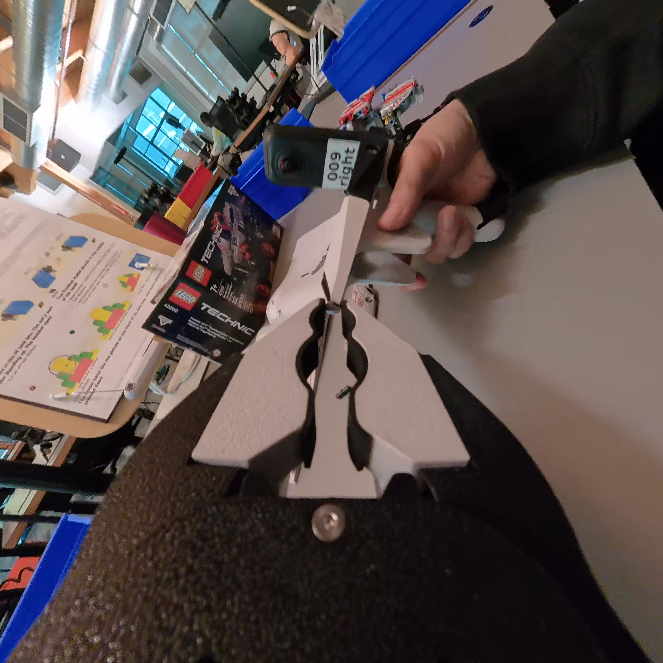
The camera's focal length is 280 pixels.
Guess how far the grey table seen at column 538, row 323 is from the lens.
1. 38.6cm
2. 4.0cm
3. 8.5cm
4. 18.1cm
4. 18.1cm
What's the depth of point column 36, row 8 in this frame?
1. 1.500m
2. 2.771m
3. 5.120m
2. 2.771m
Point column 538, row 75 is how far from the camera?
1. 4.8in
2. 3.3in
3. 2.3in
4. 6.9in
4. 6.9in
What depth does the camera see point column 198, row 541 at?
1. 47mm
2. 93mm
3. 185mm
1. 47mm
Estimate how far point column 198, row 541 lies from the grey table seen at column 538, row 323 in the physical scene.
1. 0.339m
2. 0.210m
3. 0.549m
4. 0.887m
2. 0.210m
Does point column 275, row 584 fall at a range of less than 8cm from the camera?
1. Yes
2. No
1. Yes
